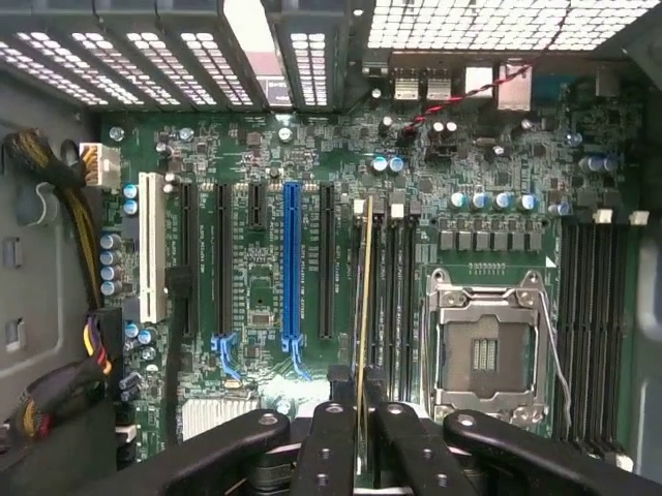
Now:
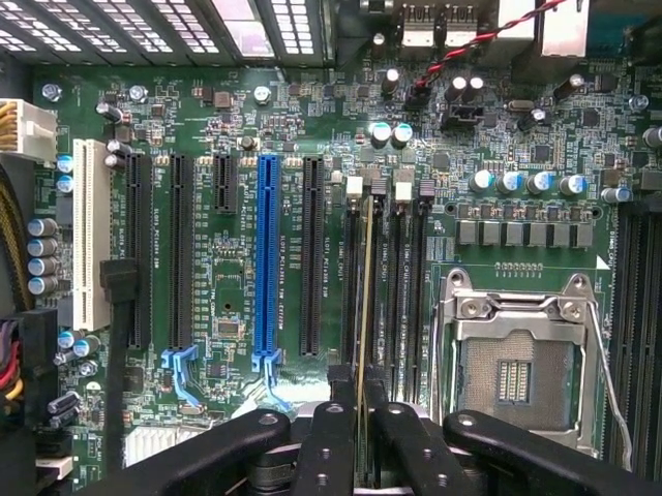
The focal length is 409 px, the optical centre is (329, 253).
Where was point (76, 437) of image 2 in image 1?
[138, 409]
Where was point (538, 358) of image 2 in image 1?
[502, 336]
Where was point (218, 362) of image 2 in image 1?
[253, 346]
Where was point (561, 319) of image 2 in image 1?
[519, 306]
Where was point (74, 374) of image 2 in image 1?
[136, 359]
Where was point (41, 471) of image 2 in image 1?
[116, 434]
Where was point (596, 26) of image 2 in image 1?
[539, 83]
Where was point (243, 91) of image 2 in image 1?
[270, 132]
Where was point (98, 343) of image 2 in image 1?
[156, 333]
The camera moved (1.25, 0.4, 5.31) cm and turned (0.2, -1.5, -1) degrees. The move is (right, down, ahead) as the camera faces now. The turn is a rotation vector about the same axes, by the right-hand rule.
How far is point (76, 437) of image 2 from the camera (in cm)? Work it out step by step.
Match in image 1: (138, 409)
Lens distortion: small
With the camera's turn undone = (138, 409) rotated by (-0.2, 1.5, 1) degrees = (148, 406)
Disparity in x = 148 - 76 = 72 px
Pixels from centre = 148 - 329 = -181 px
Depth = (focal length × move right - pixels from centre × move ahead) / disparity = (409 × 1.25 - (-181) × 5.31) / 72 = (511.25 - (-961.11)) / 72 = 1472.36 / 72 = 20.4 cm
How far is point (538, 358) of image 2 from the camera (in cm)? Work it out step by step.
Match in image 1: (502, 336)
Lens distortion: small
With the camera's turn undone = (502, 336) rotated by (-0.2, 1.5, 1) degrees = (513, 342)
Disparity in x = 513 - 538 = -25 px
Pixels from centre = 513 - 329 = 184 px
Depth = (focal length × move right - pixels from centre × move ahead) / disparity = (409 × 1.25 - 184 × 5.31) / (-25) = (511.25 - 977.04) / (-25) = -465.79 / (-25) = 18.6 cm
